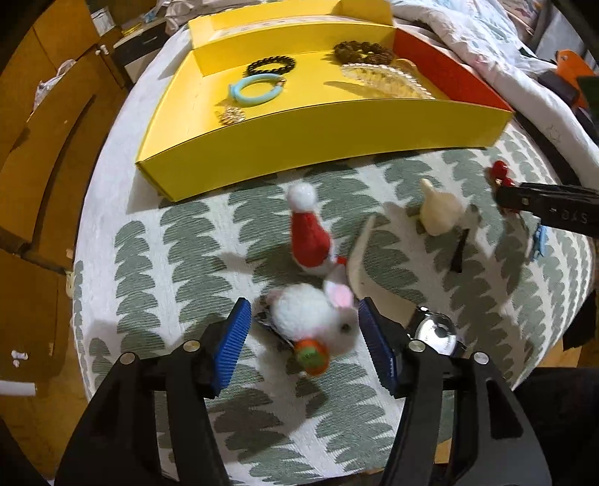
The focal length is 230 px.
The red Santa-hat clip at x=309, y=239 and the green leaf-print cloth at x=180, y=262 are 10.6 centimetres apart.
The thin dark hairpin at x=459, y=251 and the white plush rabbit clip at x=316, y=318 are 12.6 centimetres apart.
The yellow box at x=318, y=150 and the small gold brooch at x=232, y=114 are 11.0 centimetres apart.
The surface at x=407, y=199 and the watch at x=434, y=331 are 10.5 centimetres apart.
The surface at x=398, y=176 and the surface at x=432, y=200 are 4.5 centimetres apart.
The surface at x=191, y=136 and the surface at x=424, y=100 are 21.6 centimetres apart.
